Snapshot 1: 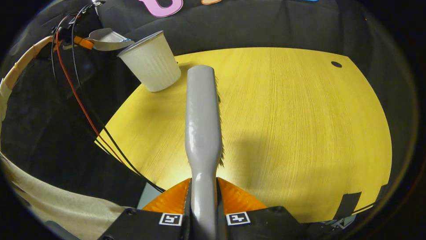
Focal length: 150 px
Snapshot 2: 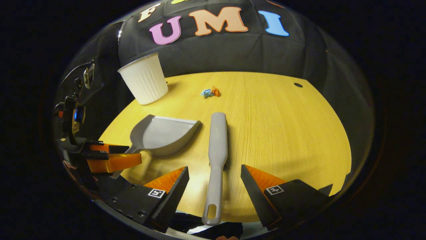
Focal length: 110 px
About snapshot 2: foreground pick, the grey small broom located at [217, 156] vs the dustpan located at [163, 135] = the grey small broom
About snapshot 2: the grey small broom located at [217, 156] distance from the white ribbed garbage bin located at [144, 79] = 48.8 centimetres
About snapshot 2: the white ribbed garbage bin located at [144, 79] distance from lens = 38.8 centimetres
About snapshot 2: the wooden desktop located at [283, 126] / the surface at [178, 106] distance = 38.4 centimetres
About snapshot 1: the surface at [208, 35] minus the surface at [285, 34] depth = 12.5 centimetres
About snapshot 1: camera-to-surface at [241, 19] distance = 50.8 centimetres
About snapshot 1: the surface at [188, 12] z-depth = 52.0 centimetres
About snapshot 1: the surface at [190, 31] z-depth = 62.4 centimetres
